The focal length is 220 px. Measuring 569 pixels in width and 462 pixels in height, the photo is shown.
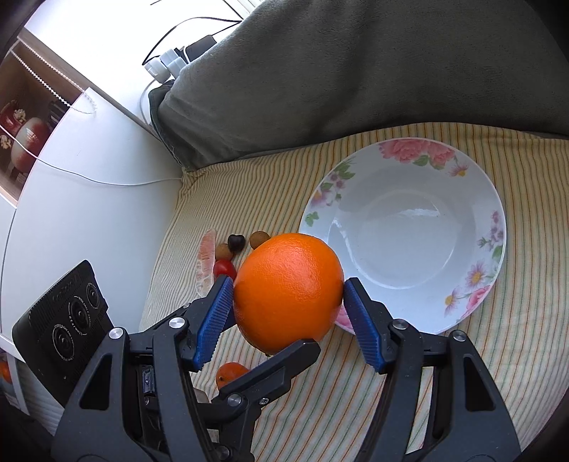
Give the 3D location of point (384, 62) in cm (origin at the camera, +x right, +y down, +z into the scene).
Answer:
(8.7, -14.3, 14.0)

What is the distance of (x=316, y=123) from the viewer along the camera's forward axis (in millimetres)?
244

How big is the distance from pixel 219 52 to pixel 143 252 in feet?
1.39

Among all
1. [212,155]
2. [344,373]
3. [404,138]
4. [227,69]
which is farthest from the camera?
[212,155]

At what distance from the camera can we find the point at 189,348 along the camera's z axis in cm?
6.1

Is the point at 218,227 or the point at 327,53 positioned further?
the point at 218,227

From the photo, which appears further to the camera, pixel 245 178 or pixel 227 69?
pixel 245 178

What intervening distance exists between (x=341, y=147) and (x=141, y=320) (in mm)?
501

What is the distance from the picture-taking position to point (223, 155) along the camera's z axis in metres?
0.39

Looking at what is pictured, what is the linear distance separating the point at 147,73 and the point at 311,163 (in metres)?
0.47

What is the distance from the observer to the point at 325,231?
0.18 meters

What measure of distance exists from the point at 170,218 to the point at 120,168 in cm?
17.0

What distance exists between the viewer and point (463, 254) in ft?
0.39

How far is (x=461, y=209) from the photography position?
0.13 m

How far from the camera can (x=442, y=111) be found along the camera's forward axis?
157mm

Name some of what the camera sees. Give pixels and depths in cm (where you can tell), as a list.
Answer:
- big orange (288, 290): 9.2 cm
- bowl (498, 227)

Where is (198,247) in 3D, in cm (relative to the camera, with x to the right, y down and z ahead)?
(-14.5, 3.9, 33.9)

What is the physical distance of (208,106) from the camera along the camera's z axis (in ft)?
0.85
